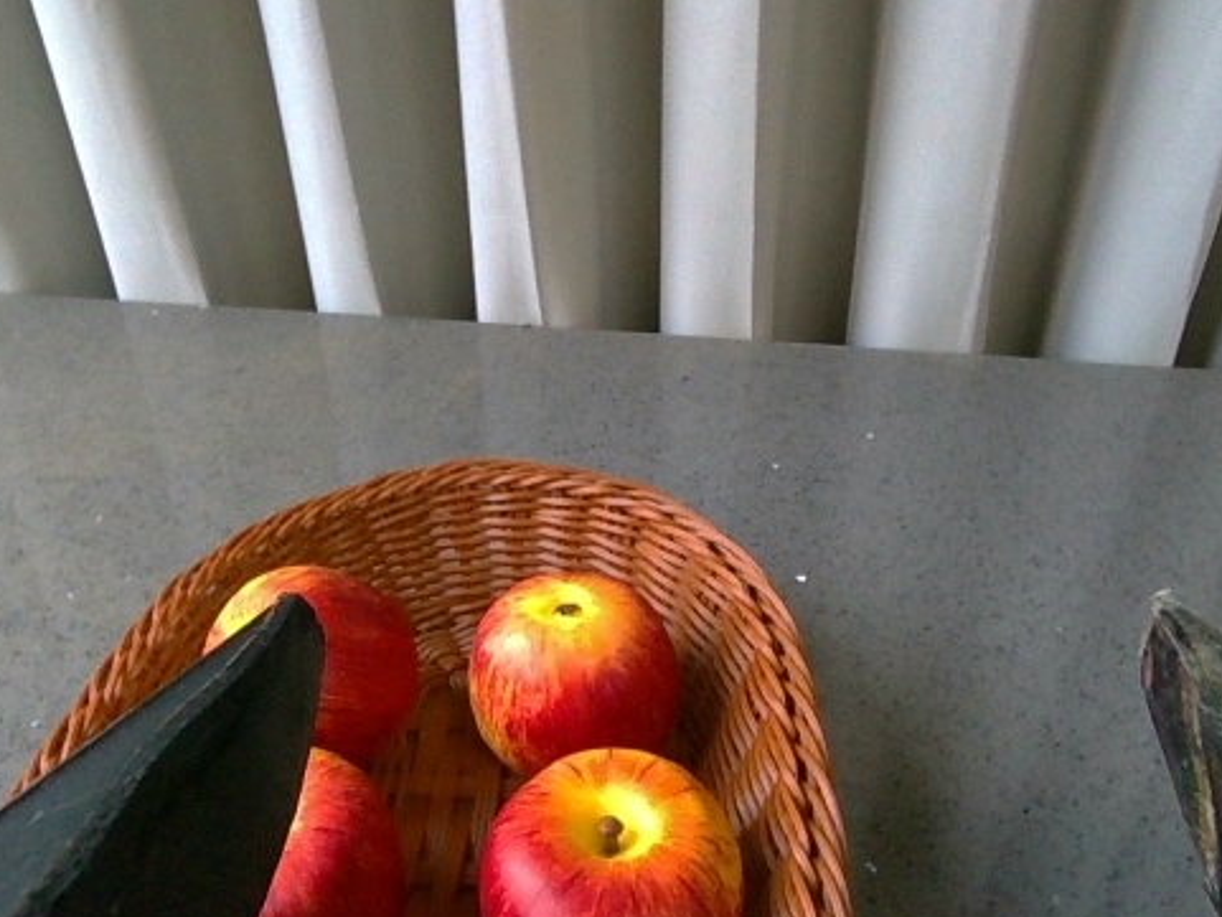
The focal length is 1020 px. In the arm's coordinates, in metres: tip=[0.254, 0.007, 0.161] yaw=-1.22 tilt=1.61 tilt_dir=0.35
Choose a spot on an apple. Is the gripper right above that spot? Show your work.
Apple: pixel (613, 887)
Going straight down, the gripper lands: below the image
Error right in the image ≈ -0.009 m
Error up in the image ≈ 0.088 m
Image right, in the arm's axes = (cos(yaw), sin(yaw)) = (cos(-1.22), sin(-1.22)) = (0.344, -0.939)
Image up, in the arm's axes = (-sin(yaw), cos(yaw)) = (0.939, 0.344)
Move = error right × image right + error up × image up = -0.009 × (0.344, -0.939) + 0.088 × (0.939, 0.344) = (0.080, 0.039) m
Target = tip + move = (0.254, 0.007) + (0.080, 0.039) = (0.334, 0.046) m
Distance to move = √(0.080² + 0.039²) = 0.089 m
Lined up (within 0.02 m)? 0.089 ≥ 0.02, so no
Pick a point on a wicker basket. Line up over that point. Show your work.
Wicker basket: pixel (448, 532)
Going straight down, the gripper lands: below the image
Error right in the image ≈ -0.081 m
Error up in the image ≈ 0.276 m
Image right, in the arm's axes = (cos(yaw), sin(yaw)) = (cos(-1.22), sin(-1.22)) = (0.344, -0.939)
Image up, in the arm's axes = (-sin(yaw), cos(yaw)) = (0.939, 0.344)
Move = error right × image right + error up × image up = -0.081 × (0.344, -0.939) + 0.276 × (0.939, 0.344) = (0.231, 0.171) m
Target = tip + move = (0.254, 0.007) + (0.231, 0.171) = (0.485, 0.178) m
Distance to move = √(0.231² + 0.171²) = 0.287 m
Already lined up (within 0.02 m)? 0.287 ≥ 0.02, so no
